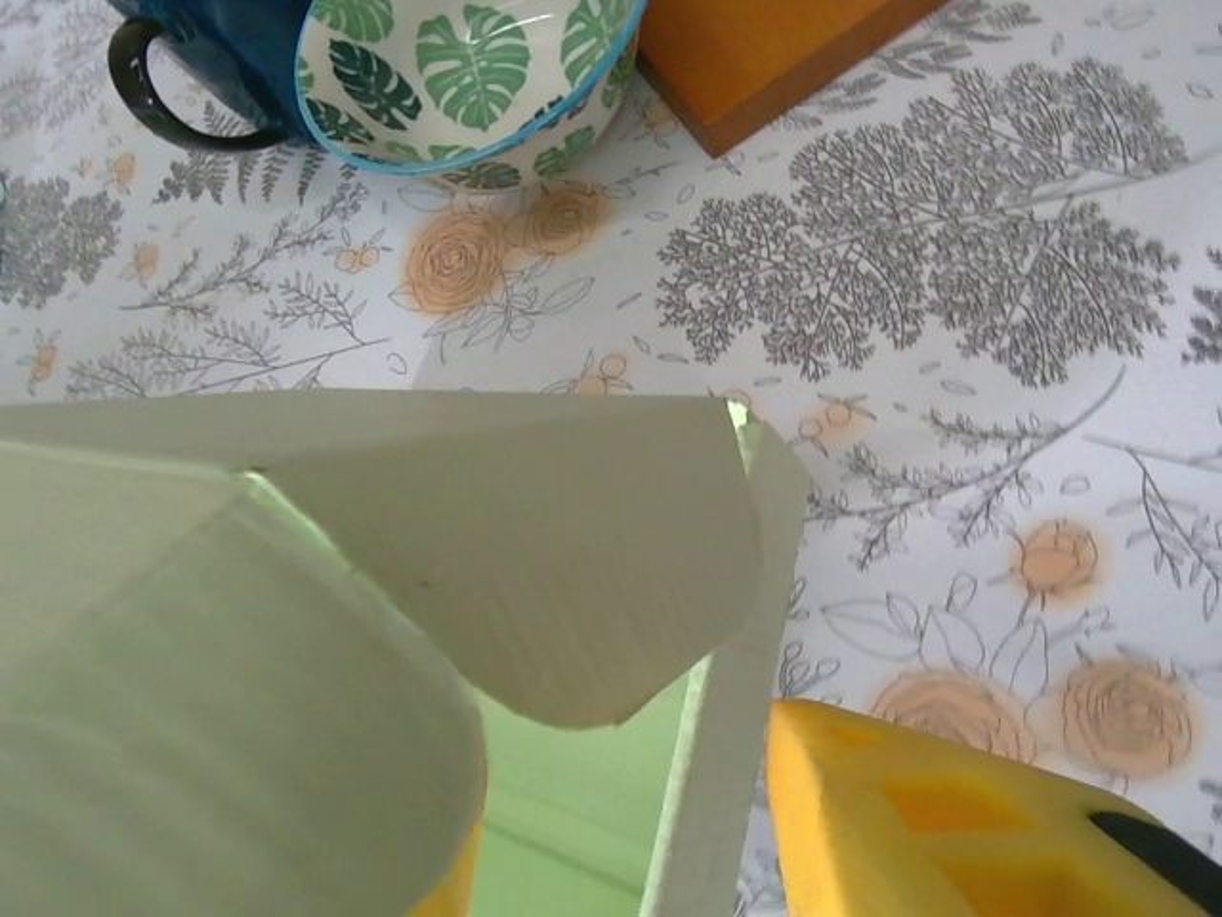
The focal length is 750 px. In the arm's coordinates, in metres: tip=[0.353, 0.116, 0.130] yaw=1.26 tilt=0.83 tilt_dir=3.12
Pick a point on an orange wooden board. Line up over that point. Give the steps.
Orange wooden board: at (732, 65)
Where the gripper would land: (751, 733)
Gap right in the image ≈ 0.014 m (measured in the arm's xy plane; from this camera angle, the point appears left of the landing spot)
Gap up in the image ≈ 0.203 m
Image right, in the arm's axes = (cos(yaw), sin(yaw)) = (cos(1.26), sin(1.26)) = (0.306, 0.952)
Image up, in the arm's axes = (-sin(yaw), cos(yaw)) = (-0.952, 0.306)
Move = gap right × image right + gap up × image up = 0.014 × (0.306, 0.952) + 0.203 × (-0.952, 0.306) = (-0.189, 0.075) m
New position = tip + move = (0.353, 0.116) + (-0.189, 0.075) = (0.164, 0.191) m
Length of the move = √((-0.189)² + 0.075²) = 0.203 m
Lined up already (within 0.02 m)? 0.203 ≥ 0.02, so no
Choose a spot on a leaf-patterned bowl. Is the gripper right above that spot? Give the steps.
Leaf-patterned bowl: at (468, 94)
Where the gripper would land: (751, 733)
Gap right in the image ≈ -0.085 m
Gap up in the image ≈ 0.226 m
Image right, in the arm's axes = (cos(yaw), sin(yaw)) = (cos(1.26), sin(1.26)) = (0.306, 0.952)
Image up, in the arm's axes = (-sin(yaw), cos(yaw)) = (-0.952, 0.306)
Move = gap right × image right + gap up × image up = -0.085 × (0.306, 0.952) + 0.226 × (-0.952, 0.306) = (-0.241, -0.012) m
New position = tip + move = (0.353, 0.116) + (-0.241, -0.012) = (0.112, 0.104) m
Length of the move = √((-0.241)² + (-0.012)²) = 0.241 m
Lined up (within 0.02 m)? 0.241 ≥ 0.02, so no
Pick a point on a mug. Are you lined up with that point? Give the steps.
Mug: at (235, 46)
Where the gripper would land: (751, 733)
Gap right in the image ≈ -0.151 m
Gap up in the image ≈ 0.224 m
Image right, in the arm's axes = (cos(yaw), sin(yaw)) = (cos(1.26), sin(1.26)) = (0.306, 0.952)
Image up, in the arm's axes = (-sin(yaw), cos(yaw)) = (-0.952, 0.306)
Move = gap right × image right + gap up × image up = -0.151 × (0.306, 0.952) + 0.224 × (-0.952, 0.306) = (-0.259, -0.075) m
New position = tip + move = (0.353, 0.116) + (-0.259, -0.075) = (0.094, 0.041) m
Length of the move = √((-0.259)² + (-0.075)²) = 0.270 m
Lined up (within 0.02 m)? 0.270 ≥ 0.02, so no
